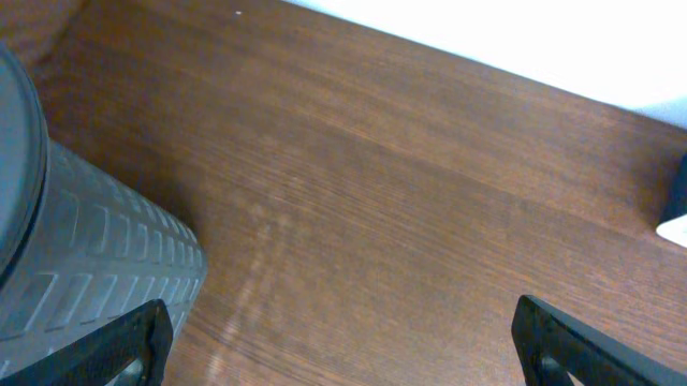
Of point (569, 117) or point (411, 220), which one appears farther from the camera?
point (569, 117)

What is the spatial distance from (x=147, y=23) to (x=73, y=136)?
18.2cm

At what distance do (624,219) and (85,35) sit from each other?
0.712m

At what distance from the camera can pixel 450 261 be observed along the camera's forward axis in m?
0.374

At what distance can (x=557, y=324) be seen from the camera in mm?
76

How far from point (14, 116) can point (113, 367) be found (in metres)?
0.108

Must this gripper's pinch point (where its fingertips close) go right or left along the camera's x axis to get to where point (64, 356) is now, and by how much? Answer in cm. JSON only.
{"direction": "left", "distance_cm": 5.3}

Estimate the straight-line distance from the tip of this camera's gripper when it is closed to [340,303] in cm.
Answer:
28.3

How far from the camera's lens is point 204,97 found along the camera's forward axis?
439 millimetres

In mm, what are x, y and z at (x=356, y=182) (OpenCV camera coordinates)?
(13, -13, 402)

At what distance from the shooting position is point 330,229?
38.8 centimetres

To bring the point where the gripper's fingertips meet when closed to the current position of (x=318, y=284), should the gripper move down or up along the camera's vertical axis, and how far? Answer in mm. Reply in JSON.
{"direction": "down", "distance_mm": 63}

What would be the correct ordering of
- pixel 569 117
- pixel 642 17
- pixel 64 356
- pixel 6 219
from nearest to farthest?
pixel 64 356, pixel 6 219, pixel 642 17, pixel 569 117

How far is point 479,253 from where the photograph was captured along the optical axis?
375 millimetres

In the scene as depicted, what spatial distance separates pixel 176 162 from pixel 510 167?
393 mm

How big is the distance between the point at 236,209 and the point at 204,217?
3.8 centimetres

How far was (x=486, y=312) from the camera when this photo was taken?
0.359 metres

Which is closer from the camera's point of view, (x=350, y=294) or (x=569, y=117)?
(x=350, y=294)

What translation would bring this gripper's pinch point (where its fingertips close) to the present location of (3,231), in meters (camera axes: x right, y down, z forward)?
(-0.117, -0.021, 0.024)

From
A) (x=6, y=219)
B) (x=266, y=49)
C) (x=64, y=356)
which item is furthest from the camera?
(x=266, y=49)

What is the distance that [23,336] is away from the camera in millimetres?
148

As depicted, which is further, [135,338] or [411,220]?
[411,220]

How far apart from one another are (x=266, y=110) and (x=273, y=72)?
0.055m

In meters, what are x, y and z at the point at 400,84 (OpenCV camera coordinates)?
(0.069, -0.137, 0.434)

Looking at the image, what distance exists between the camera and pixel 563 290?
362 mm

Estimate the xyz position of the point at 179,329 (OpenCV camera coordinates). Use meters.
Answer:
(-0.170, 0.139, 0.354)

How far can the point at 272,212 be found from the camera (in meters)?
0.396
